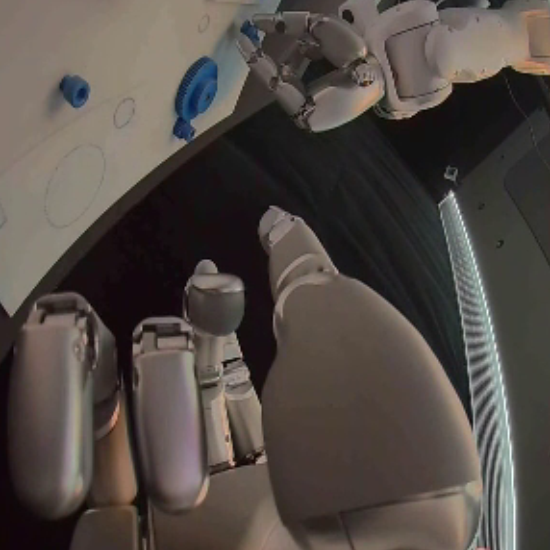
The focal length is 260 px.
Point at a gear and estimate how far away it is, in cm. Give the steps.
Location: (195, 85)
Edges: (177, 137), (210, 59)
Size in pixels = sqrt((210 - 177)**2 + (137 - 59)**2) = 85 px
Real size ~ 7.7 cm
Depth = focal length * real size / size in pixels = 260 * 7.7 / 85 = 23.6 cm
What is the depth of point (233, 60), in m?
0.262
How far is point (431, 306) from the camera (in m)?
1.468
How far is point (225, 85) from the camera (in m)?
0.293
